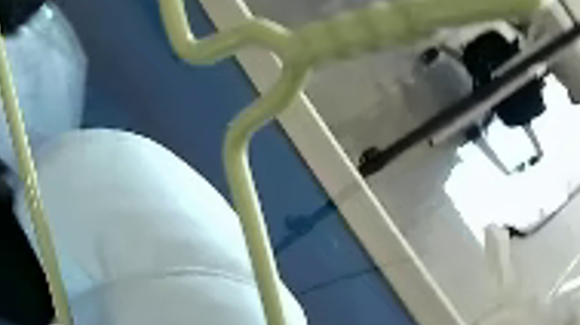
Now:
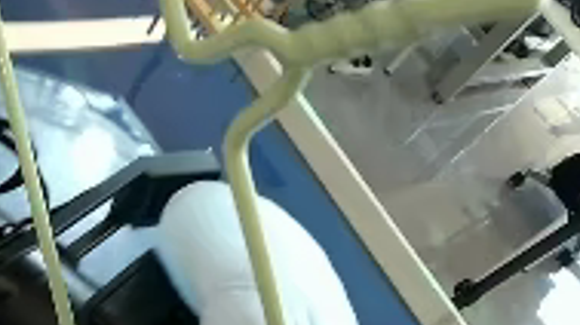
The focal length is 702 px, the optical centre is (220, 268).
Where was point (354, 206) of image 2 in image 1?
[261, 75]
